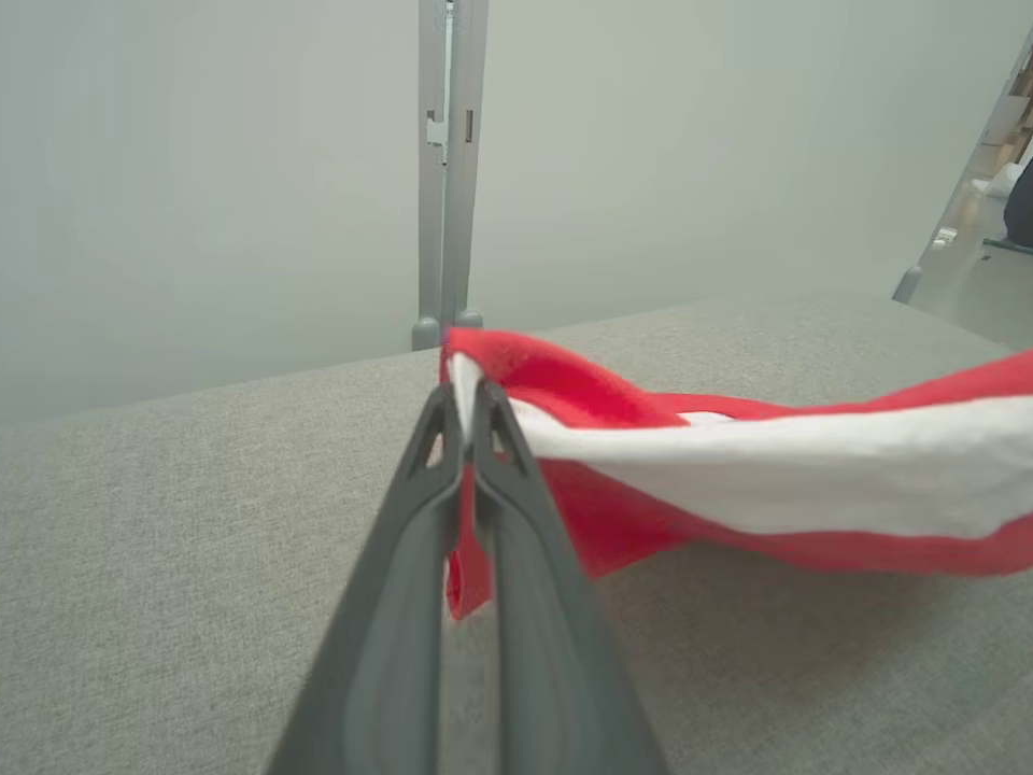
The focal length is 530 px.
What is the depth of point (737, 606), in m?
0.23
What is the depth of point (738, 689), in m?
0.20
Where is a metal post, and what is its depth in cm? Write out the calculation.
Position in the image: (457, 161)
Endpoints: (419, 174), (477, 175)
Size in the image = sqrt((477 - 419)^2 + (175 - 174)^2) = 58 px
Real size ≈ 7.3 cm
Distance from the camera = focal length * real size / size in the image = 530 * 7.3 / 58 = 66.7 cm
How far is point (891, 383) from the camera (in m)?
0.40
